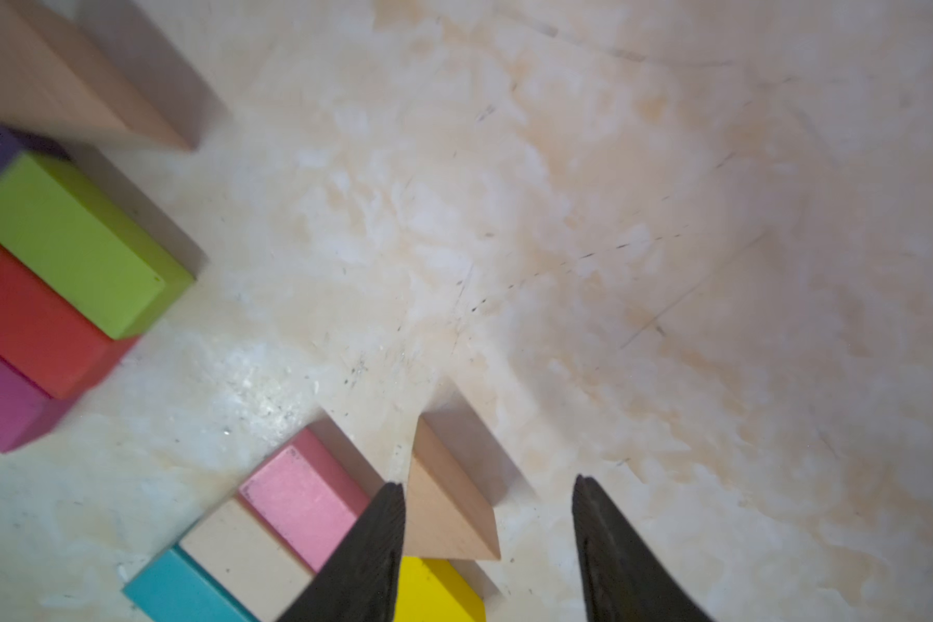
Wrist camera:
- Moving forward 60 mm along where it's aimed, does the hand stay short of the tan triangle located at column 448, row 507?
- no
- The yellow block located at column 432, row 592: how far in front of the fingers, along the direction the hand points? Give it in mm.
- About 24 mm along the axis.
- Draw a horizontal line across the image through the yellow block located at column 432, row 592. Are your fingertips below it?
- No.
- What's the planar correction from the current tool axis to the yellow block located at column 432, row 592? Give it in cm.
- In the gripper's own frame, pointing the fingers straight at the yellow block located at column 432, row 592 calls for a shift of 2.5 cm left and 9.4 cm down.
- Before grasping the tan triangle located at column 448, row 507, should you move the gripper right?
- no
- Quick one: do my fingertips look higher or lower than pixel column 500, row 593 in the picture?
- The fingertips are higher in the picture.
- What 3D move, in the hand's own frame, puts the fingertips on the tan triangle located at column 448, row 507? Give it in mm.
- Move 16 mm left, 41 mm down and 26 mm forward.
